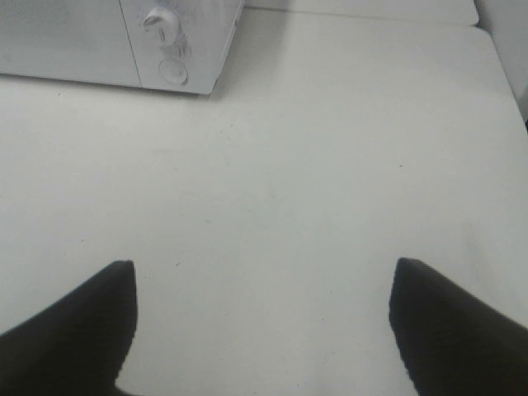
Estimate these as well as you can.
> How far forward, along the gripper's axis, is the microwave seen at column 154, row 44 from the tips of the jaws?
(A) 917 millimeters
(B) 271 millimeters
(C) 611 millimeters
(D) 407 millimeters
D
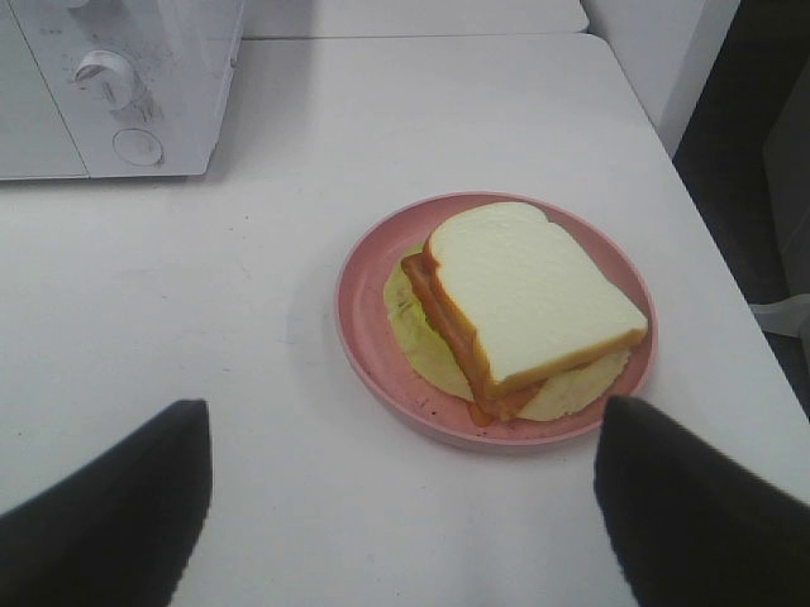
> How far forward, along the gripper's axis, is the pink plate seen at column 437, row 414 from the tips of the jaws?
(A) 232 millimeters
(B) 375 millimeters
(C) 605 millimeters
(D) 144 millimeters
A
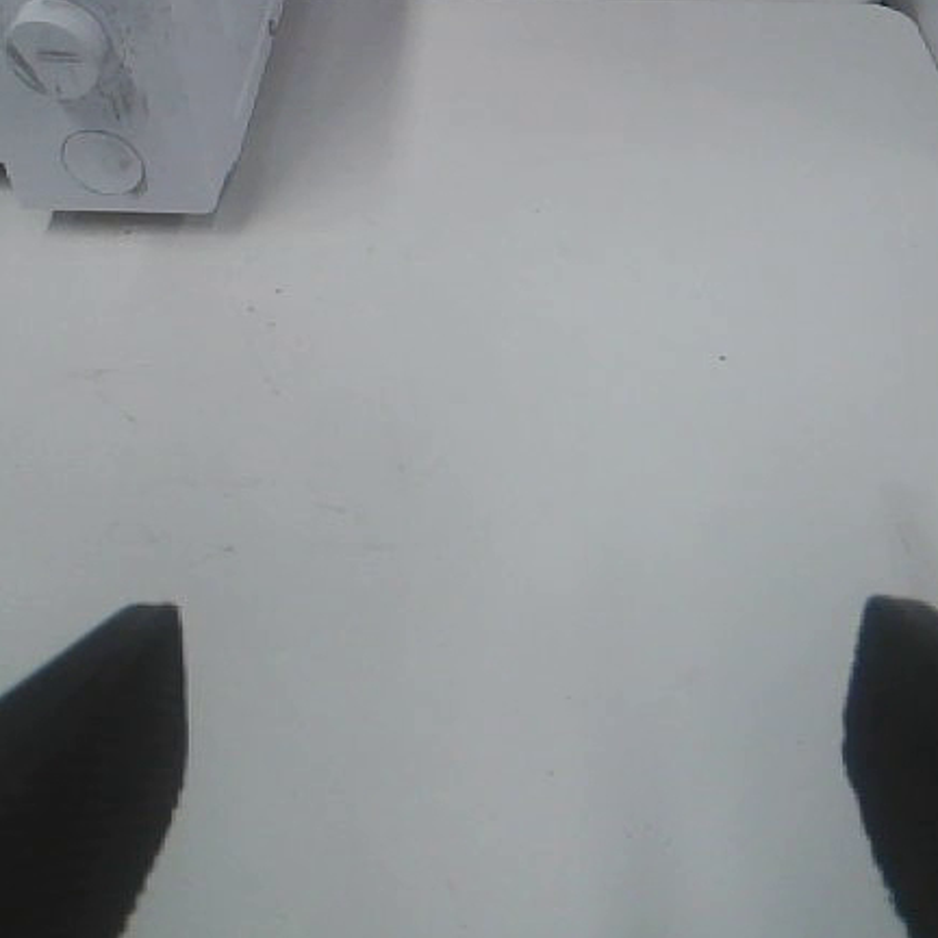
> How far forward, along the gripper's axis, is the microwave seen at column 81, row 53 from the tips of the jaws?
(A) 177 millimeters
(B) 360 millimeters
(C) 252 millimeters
B
